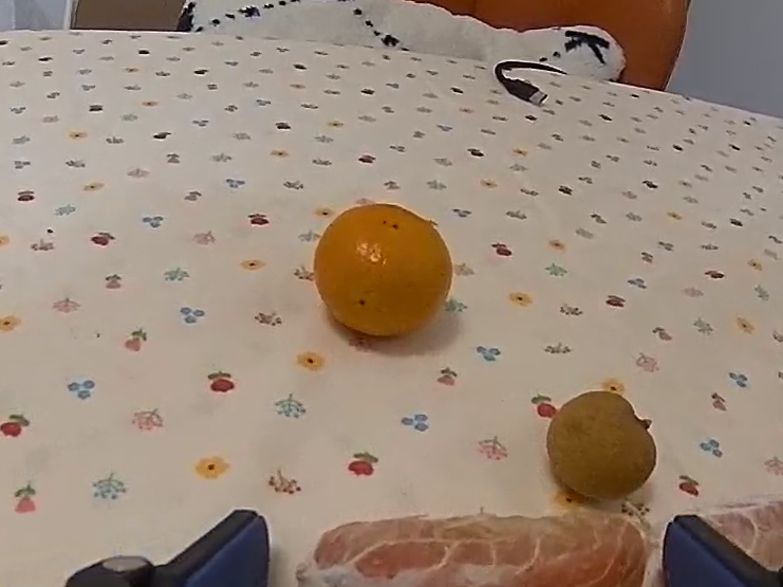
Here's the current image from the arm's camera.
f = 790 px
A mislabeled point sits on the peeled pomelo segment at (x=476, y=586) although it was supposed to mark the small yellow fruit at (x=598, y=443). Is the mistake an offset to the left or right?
Left
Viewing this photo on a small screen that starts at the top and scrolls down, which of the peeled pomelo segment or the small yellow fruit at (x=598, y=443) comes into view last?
The peeled pomelo segment
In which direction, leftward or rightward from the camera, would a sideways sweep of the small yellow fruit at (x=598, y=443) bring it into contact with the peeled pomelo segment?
Leftward
